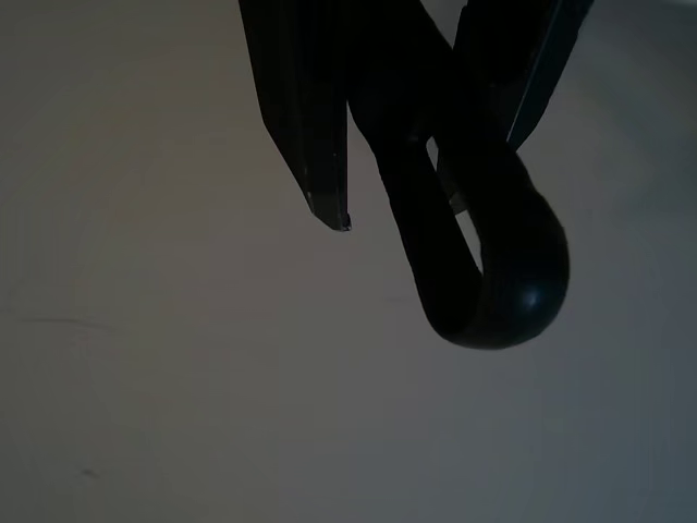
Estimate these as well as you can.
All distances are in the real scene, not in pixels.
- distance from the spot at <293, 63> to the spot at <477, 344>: 4.7 cm
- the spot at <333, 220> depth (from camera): 9.2 cm
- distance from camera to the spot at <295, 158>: 7.5 cm
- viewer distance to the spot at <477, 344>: 6.0 cm
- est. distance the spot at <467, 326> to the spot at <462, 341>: 0.3 cm
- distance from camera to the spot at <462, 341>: 6.1 cm
